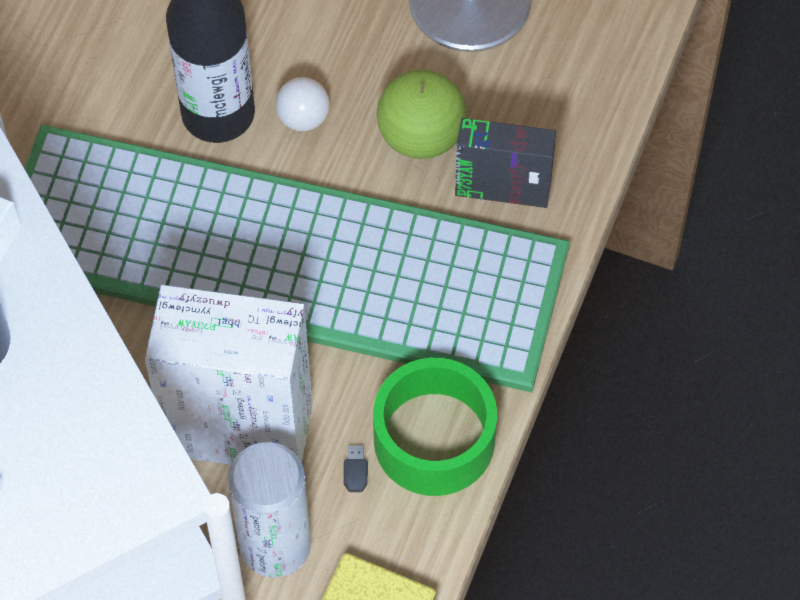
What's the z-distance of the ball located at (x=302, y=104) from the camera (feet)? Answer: 6
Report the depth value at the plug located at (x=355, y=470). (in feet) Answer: 6
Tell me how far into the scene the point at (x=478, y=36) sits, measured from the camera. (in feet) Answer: 7
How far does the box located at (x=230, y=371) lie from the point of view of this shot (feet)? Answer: 6
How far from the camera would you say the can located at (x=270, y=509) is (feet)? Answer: 6
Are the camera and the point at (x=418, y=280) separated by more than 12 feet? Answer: no
